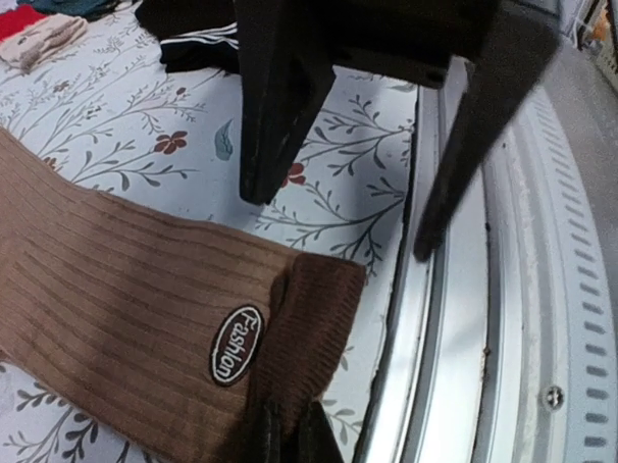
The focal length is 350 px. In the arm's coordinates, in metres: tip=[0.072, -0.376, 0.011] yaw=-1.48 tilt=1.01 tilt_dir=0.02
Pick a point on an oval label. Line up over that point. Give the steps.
Oval label: at (236, 342)
Spot straight below the gripper: (289, 416)
Gap right in the image ≈ -0.017 m
Gap up in the image ≈ 0.023 m
Image right, in the arm's axes = (cos(yaw), sin(yaw)) = (cos(-1.48), sin(-1.48)) = (0.091, -0.996)
Image up, in the arm's axes = (-sin(yaw), cos(yaw)) = (0.996, 0.091)
Move = gap right * image right + gap up * image up = -0.017 * (0.091, -0.996) + 0.023 * (0.996, 0.091) = (0.021, 0.019) m
Goal = tip + move = (0.072, -0.376) + (0.021, 0.019) = (0.093, -0.357) m
Length of the move = sqrt(0.021^2 + 0.019^2) = 0.028 m
Lined up before moving (within 0.02 m)? 0.028 >= 0.02, so no
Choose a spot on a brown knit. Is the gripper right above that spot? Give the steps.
Brown knit: at (106, 295)
Spot straight below the gripper: (289, 416)
Gap right in the image ≈ -0.066 m
Gap up in the image ≈ 0.037 m
Image right, in the arm's axes = (cos(yaw), sin(yaw)) = (cos(-1.48), sin(-1.48)) = (0.091, -0.996)
Image up, in the arm's axes = (-sin(yaw), cos(yaw)) = (0.996, 0.091)
Move = gap right * image right + gap up * image up = -0.066 * (0.091, -0.996) + 0.037 * (0.996, 0.091) = (0.031, 0.069) m
Goal = tip + move = (0.072, -0.376) + (0.031, 0.069) = (0.103, -0.307) m
Length of the move = sqrt(0.031^2 + 0.069^2) = 0.076 m
Lined up (within 0.02 m)? 0.076 >= 0.02, so no
